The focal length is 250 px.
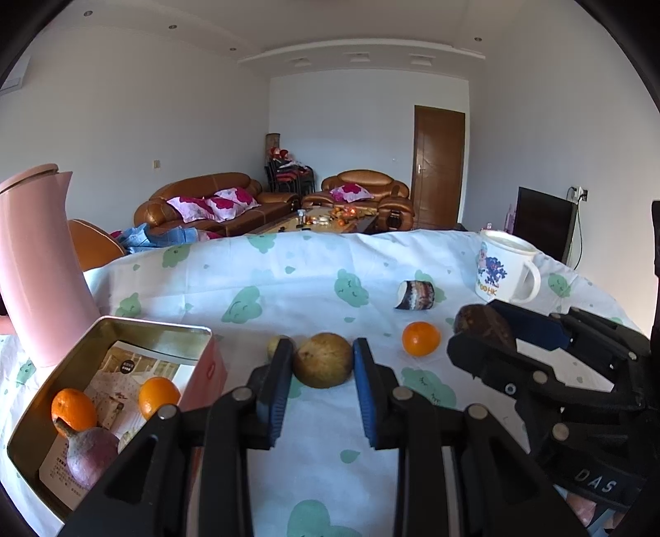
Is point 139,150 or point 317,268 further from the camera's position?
point 139,150

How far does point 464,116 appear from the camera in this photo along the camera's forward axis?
118.63 inches

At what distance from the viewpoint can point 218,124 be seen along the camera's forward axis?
9.271 ft

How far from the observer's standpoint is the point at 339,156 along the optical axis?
12.756 feet

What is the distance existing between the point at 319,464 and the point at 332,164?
4398 millimetres

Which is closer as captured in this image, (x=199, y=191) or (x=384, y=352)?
(x=384, y=352)

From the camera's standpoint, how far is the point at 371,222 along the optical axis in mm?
2107

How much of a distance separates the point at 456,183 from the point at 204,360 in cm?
446.8

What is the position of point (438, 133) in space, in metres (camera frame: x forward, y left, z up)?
(3.298, -1.899, 2.457)

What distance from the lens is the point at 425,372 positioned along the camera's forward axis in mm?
211

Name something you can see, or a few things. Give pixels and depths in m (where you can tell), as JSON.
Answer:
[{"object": "reddish-purple fruit", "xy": [91, 455]}, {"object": "loose orange", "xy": [421, 339], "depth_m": 0.222}, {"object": "white printed mug", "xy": [501, 267], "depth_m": 0.289}, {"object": "pink kettle", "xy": [37, 264]}, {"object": "open metal tin", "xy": [157, 326], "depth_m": 0.194}, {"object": "yellow-brown pear-like fruit", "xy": [324, 362], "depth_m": 0.103}]

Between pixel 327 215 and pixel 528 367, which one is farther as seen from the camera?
pixel 327 215

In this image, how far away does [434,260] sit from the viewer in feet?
1.251

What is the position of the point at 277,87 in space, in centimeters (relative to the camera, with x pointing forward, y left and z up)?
(357.4, 83.1, 359.2)

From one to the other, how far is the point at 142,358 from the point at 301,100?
4.750 m

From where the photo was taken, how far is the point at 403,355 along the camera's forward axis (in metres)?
0.235

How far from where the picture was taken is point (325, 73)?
330.0 cm

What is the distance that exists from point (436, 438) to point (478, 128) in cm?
421.5
